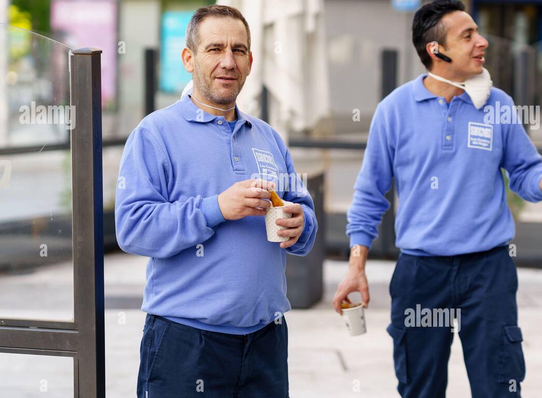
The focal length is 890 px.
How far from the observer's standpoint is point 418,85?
377 cm

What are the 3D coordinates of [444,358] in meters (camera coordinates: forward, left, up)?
(3.64, -0.72, -0.66)

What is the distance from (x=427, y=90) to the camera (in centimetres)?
375

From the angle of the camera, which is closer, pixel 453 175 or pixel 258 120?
pixel 258 120

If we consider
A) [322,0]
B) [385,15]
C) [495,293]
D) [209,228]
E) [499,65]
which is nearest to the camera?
[209,228]

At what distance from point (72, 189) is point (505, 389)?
1869 mm

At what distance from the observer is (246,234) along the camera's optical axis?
8.90 ft

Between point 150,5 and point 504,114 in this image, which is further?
point 150,5

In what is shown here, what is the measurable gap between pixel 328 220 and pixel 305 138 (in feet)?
2.86

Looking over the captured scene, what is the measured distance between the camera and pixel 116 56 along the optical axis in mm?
10032

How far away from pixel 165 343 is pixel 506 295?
59.6 inches

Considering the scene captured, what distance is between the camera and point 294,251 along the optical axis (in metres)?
2.87

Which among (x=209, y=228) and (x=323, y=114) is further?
(x=323, y=114)

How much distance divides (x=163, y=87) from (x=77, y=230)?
774cm

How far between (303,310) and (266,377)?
3.89 meters

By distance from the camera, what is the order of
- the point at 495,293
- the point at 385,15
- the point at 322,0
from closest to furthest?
the point at 495,293
the point at 322,0
the point at 385,15

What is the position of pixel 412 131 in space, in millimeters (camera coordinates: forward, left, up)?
(3681, -587, 279)

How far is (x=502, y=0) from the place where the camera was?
25.7 metres

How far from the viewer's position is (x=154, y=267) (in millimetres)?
2747

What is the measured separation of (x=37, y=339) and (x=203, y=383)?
22.1 inches

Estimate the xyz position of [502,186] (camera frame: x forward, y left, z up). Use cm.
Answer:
(367, -96, 5)

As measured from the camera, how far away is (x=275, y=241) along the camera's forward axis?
2663 millimetres

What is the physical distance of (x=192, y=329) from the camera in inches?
105
